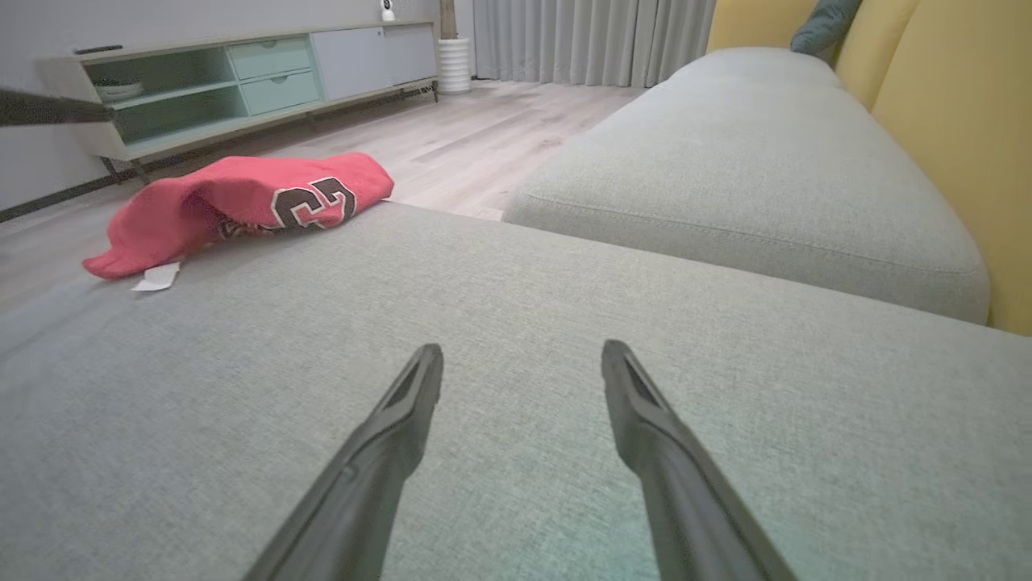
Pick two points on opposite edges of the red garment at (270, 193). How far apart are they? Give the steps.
Actual size ≈ 26.2 cm
Edge pixels: (108, 233), (381, 167)
Apparent size = sqrt((381 - 108)^2 + (233 - 167)^2) = 281 px
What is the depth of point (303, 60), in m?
1.974
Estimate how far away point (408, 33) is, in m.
2.500
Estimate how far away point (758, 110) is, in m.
0.739
